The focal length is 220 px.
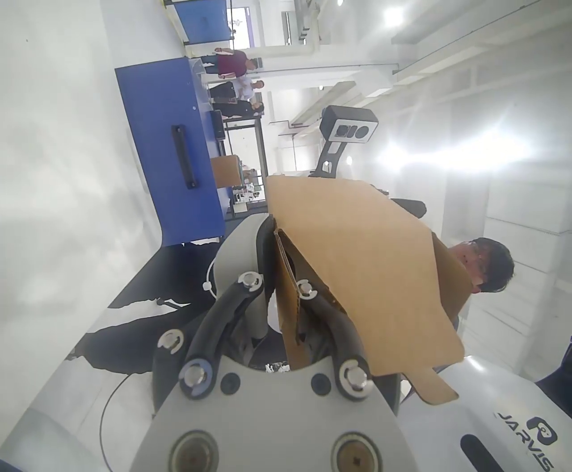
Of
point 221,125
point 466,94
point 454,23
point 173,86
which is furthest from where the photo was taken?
point 466,94

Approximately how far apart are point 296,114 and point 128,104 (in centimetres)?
754.3

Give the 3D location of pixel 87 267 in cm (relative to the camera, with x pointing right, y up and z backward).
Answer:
(-24.8, -4.1, -26.5)

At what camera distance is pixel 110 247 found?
321 mm

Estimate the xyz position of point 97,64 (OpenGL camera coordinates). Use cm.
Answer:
(-32.1, 30.5, -34.5)

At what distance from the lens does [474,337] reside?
14.654ft

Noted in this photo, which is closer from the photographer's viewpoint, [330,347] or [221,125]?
[330,347]

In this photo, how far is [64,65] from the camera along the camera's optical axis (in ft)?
0.86

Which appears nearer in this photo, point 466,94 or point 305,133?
point 466,94

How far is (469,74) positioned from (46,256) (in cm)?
622.7

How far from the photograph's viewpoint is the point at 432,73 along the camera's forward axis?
4314 millimetres

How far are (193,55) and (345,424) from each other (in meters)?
6.05

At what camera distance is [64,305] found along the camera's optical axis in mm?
221

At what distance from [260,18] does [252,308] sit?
7.08 m

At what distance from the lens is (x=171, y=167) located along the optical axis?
0.48m

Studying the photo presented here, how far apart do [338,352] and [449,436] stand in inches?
13.44

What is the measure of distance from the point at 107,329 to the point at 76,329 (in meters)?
0.70

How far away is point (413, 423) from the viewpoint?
0.906ft

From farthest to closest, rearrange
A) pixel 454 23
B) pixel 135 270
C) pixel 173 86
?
pixel 454 23, pixel 173 86, pixel 135 270

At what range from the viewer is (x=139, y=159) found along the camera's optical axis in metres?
0.46

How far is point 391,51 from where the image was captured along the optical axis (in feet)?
14.54

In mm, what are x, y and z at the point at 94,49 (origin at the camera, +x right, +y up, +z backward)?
(-324, 330, -338)

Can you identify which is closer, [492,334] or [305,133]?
[492,334]
